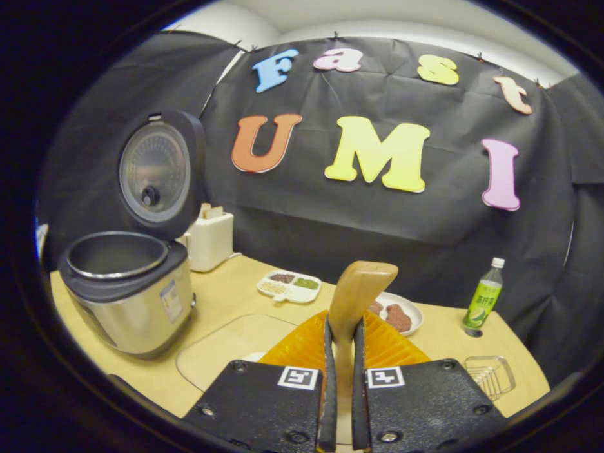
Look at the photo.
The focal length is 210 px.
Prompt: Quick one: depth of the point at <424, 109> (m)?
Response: 0.563

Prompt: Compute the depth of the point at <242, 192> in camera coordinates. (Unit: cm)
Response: 84.4

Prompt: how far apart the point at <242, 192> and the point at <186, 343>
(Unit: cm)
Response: 69.9

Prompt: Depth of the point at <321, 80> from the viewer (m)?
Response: 0.701

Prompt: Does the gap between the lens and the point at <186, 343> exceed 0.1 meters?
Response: Yes

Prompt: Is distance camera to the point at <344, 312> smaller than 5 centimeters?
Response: No

